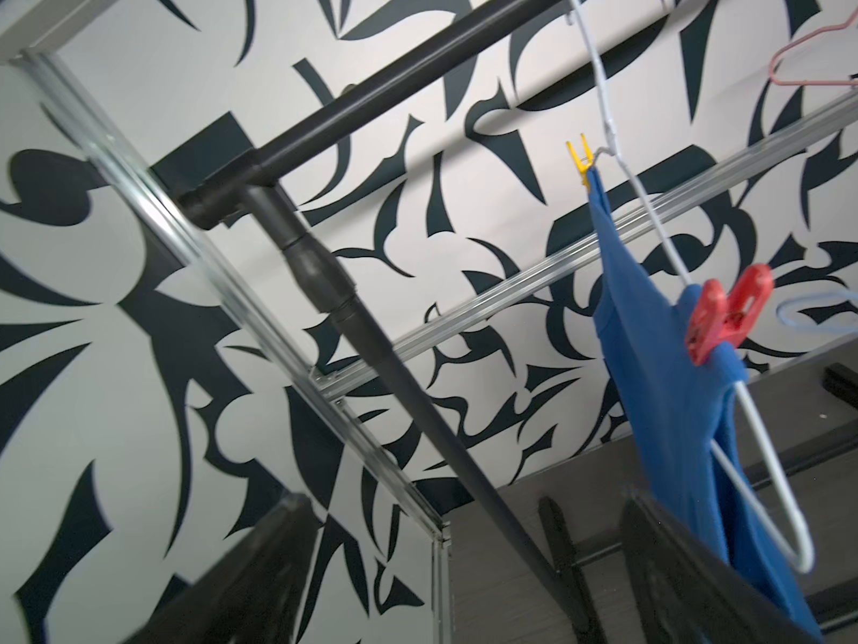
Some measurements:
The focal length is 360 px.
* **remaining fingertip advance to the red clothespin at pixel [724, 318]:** 0.066 metres
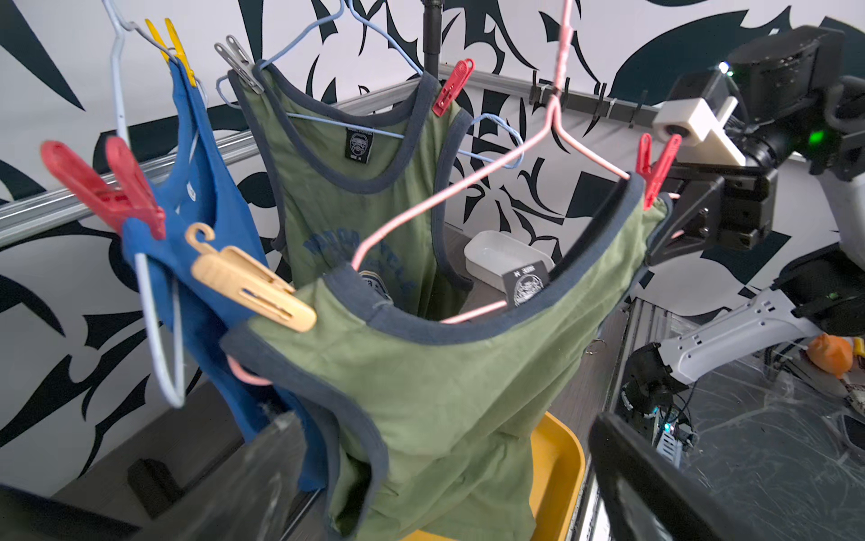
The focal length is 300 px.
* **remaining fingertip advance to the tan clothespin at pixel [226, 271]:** 0.065 metres
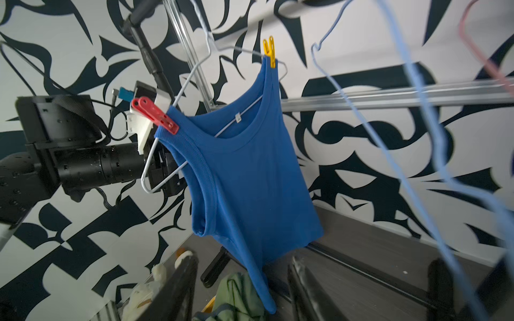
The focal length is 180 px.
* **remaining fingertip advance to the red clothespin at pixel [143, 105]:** 0.174 metres
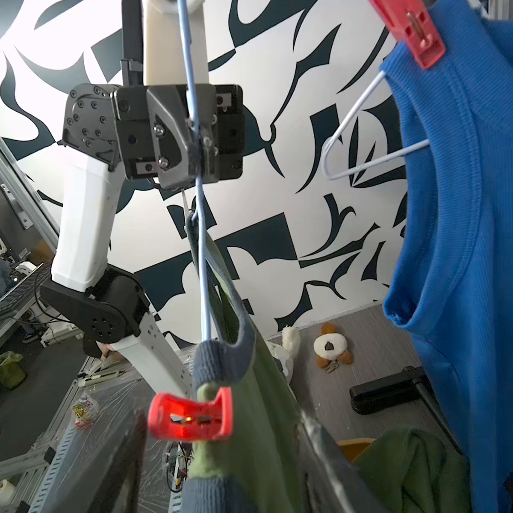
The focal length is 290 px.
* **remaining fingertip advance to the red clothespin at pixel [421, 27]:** 0.124 metres
